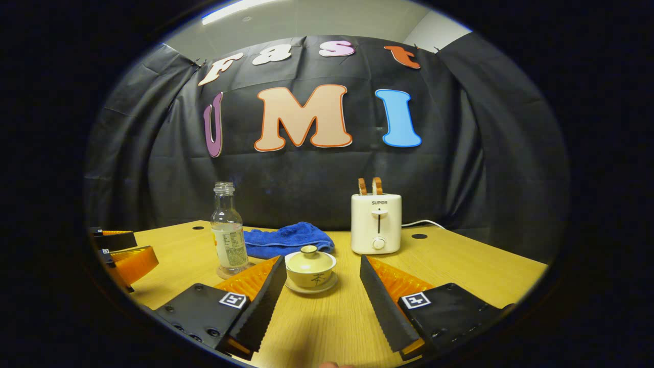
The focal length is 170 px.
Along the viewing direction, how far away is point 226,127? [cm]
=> The camera is 59.8 cm from point 226,127.
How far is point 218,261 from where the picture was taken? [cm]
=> It's about 29.5 cm away.
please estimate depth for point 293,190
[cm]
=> I'd estimate 61.5 cm.
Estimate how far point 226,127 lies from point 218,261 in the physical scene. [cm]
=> 64.3 cm or so.
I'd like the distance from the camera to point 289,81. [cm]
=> 57.6 cm from the camera.
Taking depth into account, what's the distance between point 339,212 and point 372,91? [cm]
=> My estimate is 59.5 cm.
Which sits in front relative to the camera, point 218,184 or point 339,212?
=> Looks like point 218,184.
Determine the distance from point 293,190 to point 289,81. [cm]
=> Roughly 57.4 cm in a straight line.
